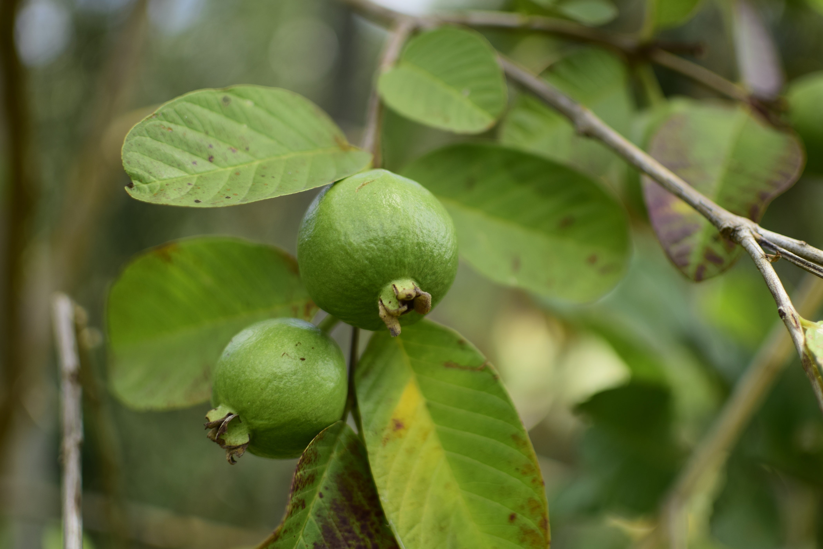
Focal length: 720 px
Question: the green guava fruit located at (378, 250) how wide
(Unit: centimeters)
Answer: 4.0 cm

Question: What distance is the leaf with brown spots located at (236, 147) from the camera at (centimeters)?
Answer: 19.4 cm

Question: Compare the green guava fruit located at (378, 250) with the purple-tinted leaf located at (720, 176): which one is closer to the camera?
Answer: the green guava fruit

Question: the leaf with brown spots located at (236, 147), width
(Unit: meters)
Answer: 0.031 m

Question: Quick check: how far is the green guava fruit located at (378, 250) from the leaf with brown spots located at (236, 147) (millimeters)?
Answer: 51 mm

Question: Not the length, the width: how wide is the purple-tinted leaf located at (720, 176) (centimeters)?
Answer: 4.5 cm

